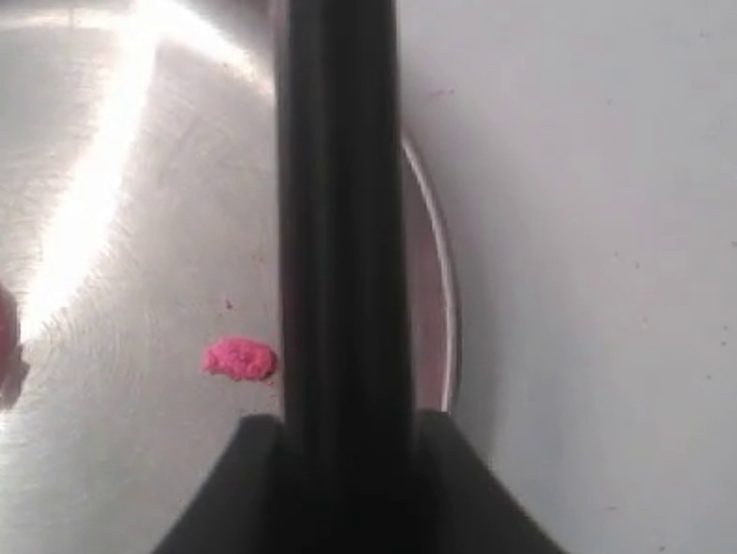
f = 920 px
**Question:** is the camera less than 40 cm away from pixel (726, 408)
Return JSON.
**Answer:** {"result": true}

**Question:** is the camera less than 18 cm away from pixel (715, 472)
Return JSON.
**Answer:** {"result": false}

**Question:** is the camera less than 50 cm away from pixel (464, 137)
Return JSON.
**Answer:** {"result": true}

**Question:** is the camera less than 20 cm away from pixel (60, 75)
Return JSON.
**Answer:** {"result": false}

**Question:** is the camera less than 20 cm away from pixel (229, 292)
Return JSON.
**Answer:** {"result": false}

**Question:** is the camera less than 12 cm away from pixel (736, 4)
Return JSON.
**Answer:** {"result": false}

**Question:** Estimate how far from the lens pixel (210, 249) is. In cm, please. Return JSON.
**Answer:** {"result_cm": 26.4}

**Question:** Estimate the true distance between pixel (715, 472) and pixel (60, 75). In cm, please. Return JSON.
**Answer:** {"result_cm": 21.8}

